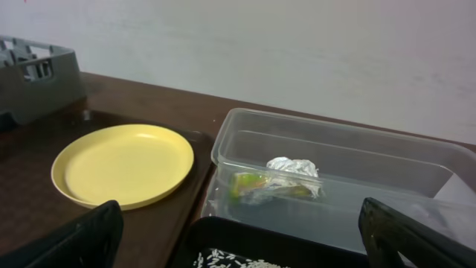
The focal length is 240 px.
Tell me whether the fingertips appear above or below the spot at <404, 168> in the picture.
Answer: below
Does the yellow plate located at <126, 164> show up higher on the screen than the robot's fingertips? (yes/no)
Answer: yes
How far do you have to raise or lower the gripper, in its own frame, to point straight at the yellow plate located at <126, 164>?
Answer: down 0.121 m
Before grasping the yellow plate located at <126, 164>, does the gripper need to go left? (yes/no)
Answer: yes
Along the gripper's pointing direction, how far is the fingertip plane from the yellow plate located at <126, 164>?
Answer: about 0.236 m
